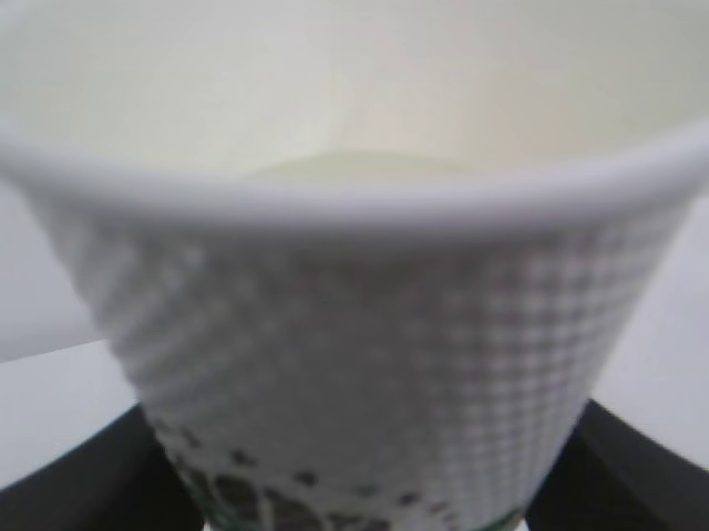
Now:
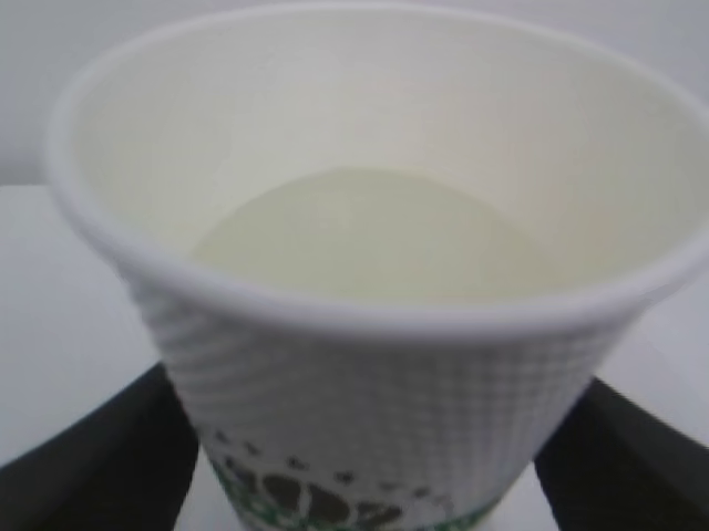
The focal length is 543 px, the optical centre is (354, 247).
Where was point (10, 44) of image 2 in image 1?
out of view
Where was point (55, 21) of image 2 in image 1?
out of view
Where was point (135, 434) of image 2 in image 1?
on the gripper
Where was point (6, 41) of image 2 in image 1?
out of view
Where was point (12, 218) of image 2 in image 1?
out of view
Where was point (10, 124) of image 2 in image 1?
out of view
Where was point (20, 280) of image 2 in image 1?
out of view
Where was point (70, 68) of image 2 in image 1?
out of view
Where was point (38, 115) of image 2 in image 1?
out of view
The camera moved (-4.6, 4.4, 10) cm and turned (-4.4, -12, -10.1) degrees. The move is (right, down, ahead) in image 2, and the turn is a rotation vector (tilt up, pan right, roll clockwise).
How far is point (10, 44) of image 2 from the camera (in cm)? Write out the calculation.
Same point in image 1: out of view, so can't triangulate
Estimated depth ~ 23.9 cm
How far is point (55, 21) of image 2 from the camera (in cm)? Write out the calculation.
Same point in image 1: out of view, so can't triangulate
Estimated depth ~ 23.5 cm
